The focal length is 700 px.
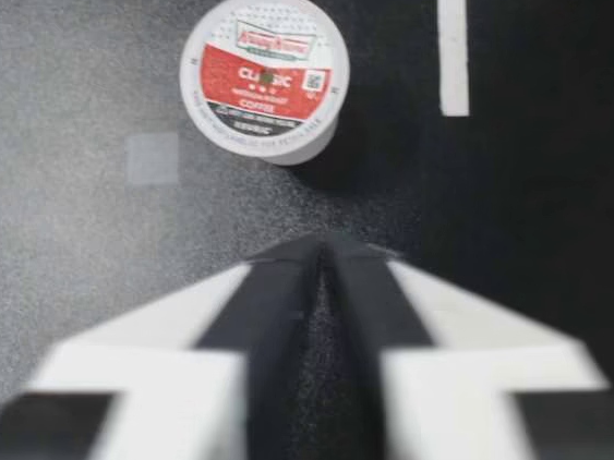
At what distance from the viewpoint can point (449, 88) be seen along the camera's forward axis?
0.783 ft

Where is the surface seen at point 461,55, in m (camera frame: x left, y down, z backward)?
(-0.053, -0.060, -0.240)

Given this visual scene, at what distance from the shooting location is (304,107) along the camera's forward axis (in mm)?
201

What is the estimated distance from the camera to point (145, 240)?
24.4cm

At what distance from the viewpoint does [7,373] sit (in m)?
0.244

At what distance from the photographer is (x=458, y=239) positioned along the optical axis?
23.1 centimetres

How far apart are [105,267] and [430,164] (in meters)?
0.118

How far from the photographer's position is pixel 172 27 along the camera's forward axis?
253 mm

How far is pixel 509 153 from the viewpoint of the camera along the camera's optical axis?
9.17 inches

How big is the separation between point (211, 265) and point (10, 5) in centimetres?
12.4

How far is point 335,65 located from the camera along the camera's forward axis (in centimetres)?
20.1

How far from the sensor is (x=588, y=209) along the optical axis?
22.7 cm

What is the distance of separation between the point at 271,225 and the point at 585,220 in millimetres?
104

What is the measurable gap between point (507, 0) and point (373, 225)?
0.090 metres

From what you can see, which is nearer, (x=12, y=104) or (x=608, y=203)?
(x=608, y=203)

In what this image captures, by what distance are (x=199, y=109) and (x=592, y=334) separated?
0.143 metres

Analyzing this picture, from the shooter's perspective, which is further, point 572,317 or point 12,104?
point 12,104

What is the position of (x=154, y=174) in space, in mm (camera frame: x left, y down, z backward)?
(54, -19, -247)

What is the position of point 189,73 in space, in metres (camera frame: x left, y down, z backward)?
(0.034, -0.046, -0.205)

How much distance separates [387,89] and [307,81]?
0.048 meters
